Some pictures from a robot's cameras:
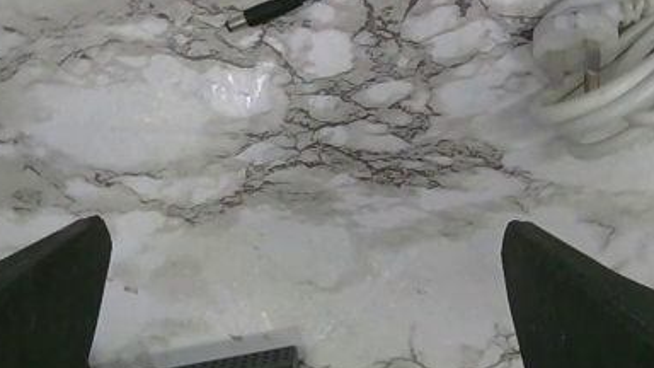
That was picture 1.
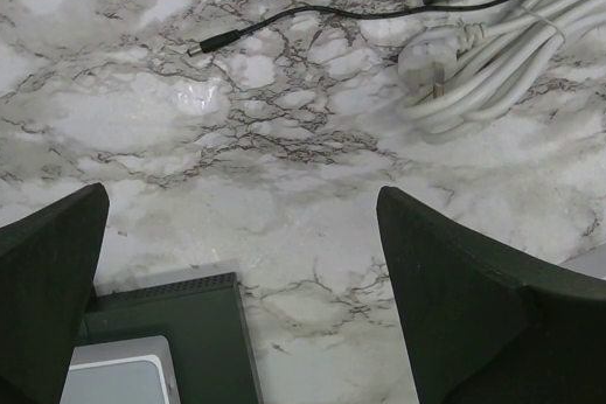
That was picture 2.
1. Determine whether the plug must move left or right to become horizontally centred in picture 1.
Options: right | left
left
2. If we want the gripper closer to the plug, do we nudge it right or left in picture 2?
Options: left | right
right
